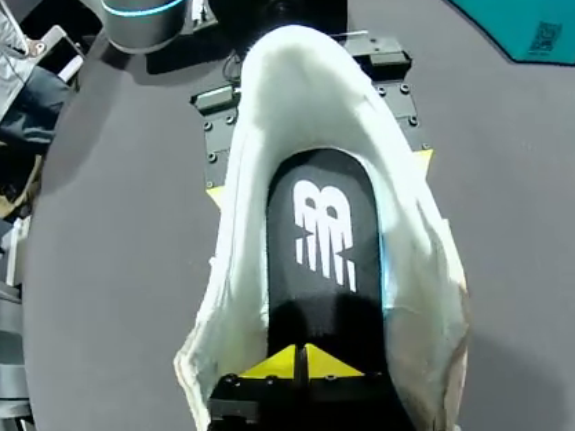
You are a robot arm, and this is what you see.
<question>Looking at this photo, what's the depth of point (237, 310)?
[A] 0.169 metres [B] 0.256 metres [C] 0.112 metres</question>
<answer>[C] 0.112 metres</answer>
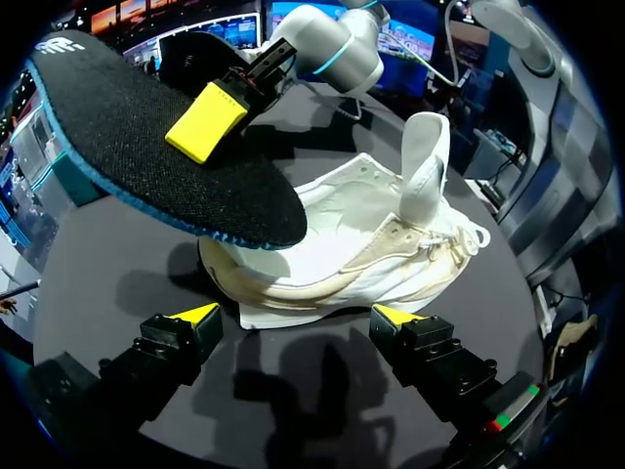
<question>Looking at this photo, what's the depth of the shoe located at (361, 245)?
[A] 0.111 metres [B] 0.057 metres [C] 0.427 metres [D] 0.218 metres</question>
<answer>[A] 0.111 metres</answer>
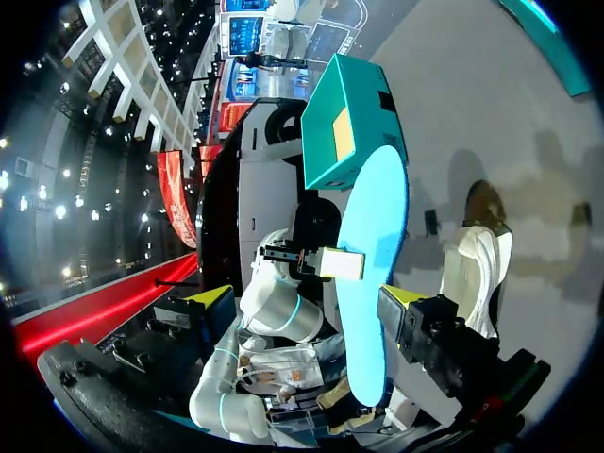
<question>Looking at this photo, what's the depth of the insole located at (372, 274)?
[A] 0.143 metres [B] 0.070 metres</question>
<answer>[A] 0.143 metres</answer>
